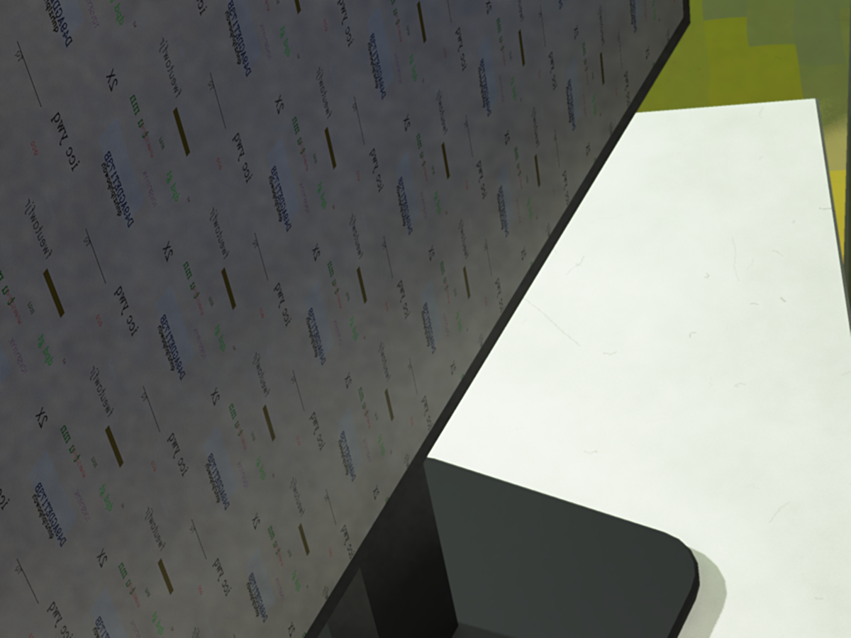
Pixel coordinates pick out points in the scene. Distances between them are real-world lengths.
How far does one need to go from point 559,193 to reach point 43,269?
364 millimetres

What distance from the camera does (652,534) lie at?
0.935m

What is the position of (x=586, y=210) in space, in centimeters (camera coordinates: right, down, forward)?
(8.6, -5.8, 109.3)

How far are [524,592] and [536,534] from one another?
0.105ft

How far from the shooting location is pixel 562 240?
42.55 inches

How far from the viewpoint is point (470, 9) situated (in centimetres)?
73.0

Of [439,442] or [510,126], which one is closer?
[510,126]

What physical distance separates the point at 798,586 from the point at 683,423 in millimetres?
108

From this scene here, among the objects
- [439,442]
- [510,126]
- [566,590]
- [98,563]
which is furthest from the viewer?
[439,442]

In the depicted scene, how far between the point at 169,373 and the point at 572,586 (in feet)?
1.189

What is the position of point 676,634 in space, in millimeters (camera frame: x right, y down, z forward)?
(111, 140, 904)

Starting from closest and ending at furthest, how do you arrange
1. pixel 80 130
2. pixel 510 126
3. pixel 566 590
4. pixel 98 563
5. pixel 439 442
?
1. pixel 80 130
2. pixel 98 563
3. pixel 510 126
4. pixel 566 590
5. pixel 439 442

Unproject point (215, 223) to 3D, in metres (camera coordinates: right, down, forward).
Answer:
(-0.062, -0.028, 0.607)

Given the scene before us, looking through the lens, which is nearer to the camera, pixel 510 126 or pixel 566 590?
pixel 510 126

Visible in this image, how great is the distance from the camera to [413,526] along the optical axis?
0.837m

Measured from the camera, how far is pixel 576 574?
3.038 feet

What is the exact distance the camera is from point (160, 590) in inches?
25.04

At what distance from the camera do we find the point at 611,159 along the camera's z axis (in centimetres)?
111.7

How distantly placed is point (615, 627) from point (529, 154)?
224 millimetres

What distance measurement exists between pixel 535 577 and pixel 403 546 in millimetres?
114

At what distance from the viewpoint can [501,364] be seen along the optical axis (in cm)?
102.9

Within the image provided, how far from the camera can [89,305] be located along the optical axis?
0.557m

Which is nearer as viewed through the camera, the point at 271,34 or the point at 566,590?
the point at 271,34
